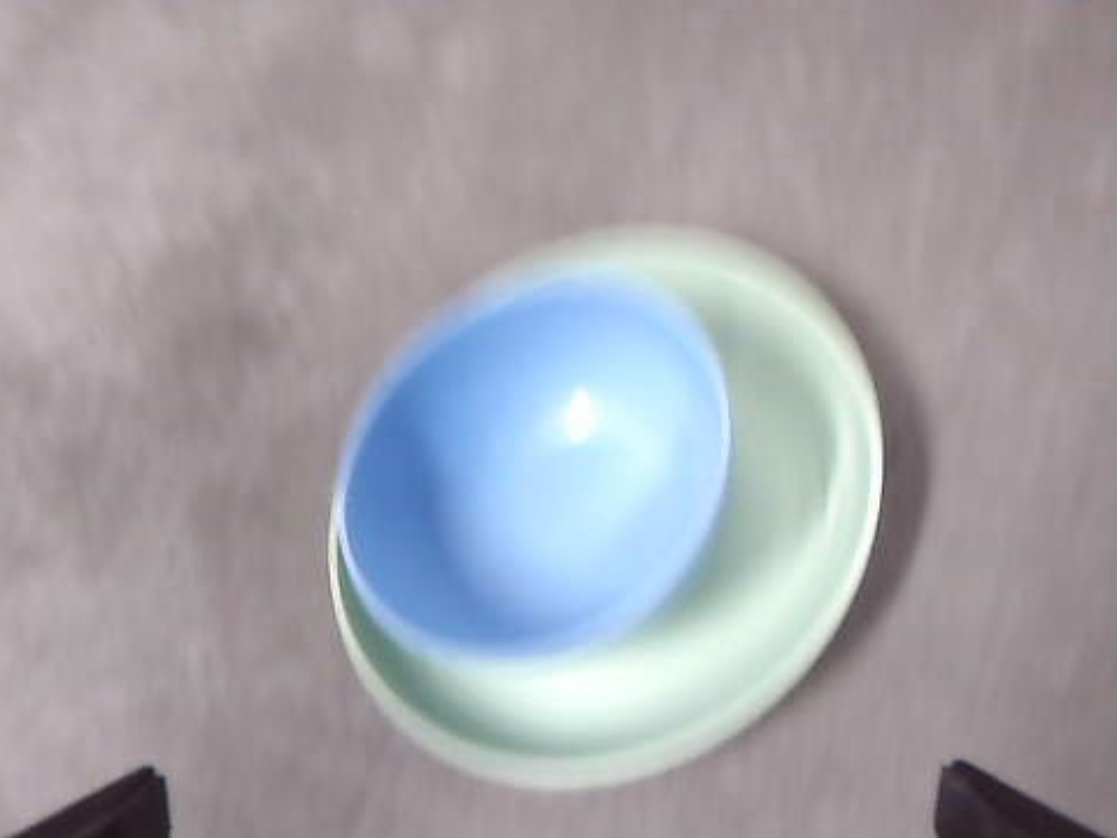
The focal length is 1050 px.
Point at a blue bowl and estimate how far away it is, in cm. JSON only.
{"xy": [536, 469], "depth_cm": 39.6}
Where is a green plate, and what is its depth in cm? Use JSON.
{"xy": [622, 711], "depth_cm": 34.9}
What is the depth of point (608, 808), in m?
0.34
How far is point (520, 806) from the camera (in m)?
0.35
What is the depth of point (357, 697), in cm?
39.3
